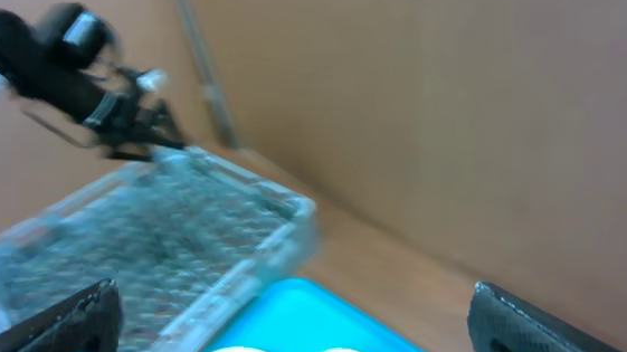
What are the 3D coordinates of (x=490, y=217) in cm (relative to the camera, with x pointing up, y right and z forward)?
(-5.9, 25.3, 53.5)

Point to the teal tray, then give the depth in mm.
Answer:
(309, 314), 602 mm

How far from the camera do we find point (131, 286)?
675 millimetres

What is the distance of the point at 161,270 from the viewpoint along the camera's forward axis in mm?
698

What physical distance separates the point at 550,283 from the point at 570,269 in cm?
4.4

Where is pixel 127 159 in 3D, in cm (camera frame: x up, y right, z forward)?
(2.6, -28.5, 54.0)

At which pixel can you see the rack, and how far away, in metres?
(141, 236), 0.785 metres

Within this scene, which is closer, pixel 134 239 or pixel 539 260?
pixel 539 260

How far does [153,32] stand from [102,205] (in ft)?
1.44

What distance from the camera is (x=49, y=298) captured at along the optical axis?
66.7cm

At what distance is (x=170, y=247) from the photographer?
74.9cm

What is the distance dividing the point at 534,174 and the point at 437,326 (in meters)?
0.27

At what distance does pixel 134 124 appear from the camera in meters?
0.46

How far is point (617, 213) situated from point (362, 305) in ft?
1.19

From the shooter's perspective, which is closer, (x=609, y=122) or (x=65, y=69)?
(x=609, y=122)

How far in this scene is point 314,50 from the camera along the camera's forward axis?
0.61 meters

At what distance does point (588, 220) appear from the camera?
43.6 cm

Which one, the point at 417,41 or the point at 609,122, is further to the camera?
the point at 417,41

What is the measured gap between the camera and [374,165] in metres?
0.65
